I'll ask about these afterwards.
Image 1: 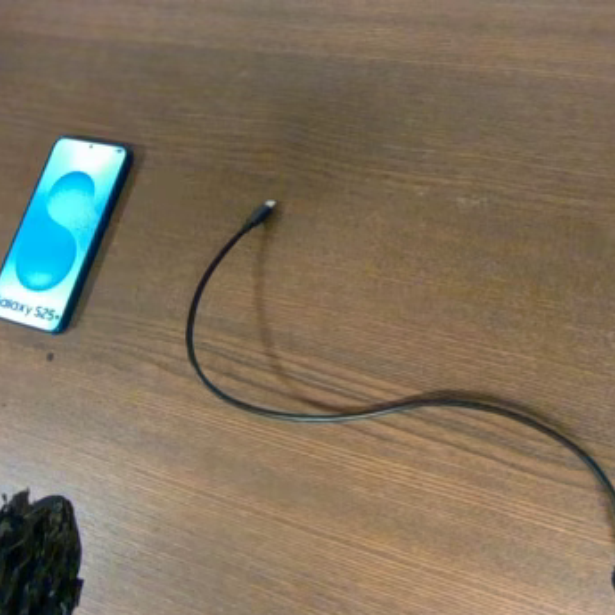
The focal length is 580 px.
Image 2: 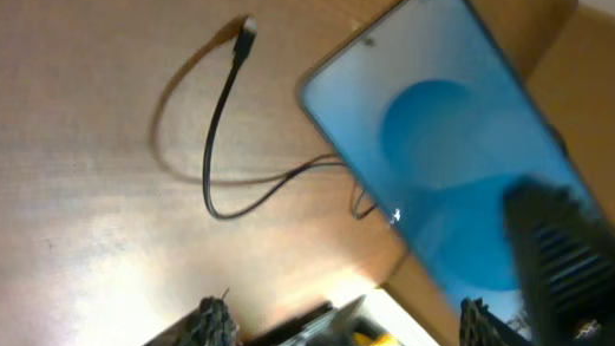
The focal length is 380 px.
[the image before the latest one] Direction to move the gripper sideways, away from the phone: right.
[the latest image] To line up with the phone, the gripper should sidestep right.
